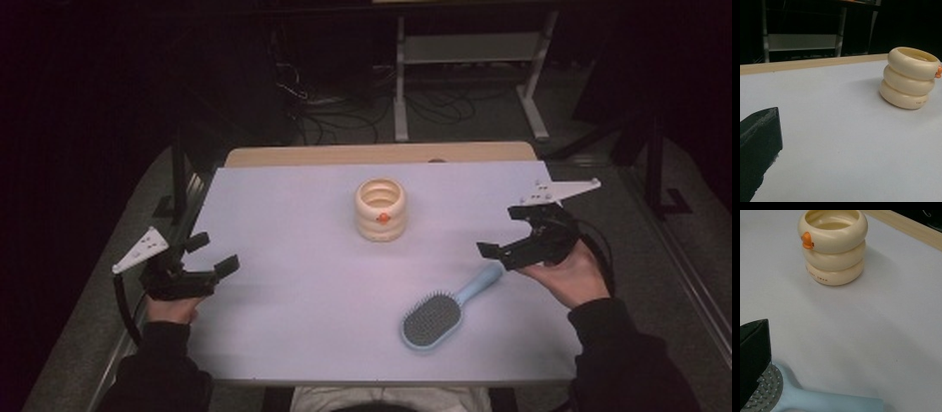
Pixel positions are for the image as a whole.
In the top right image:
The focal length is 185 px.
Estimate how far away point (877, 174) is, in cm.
22.8
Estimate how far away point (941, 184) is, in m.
0.233
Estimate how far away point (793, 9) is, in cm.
158.2
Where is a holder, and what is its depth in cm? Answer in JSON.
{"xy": [910, 78], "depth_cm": 32.9}
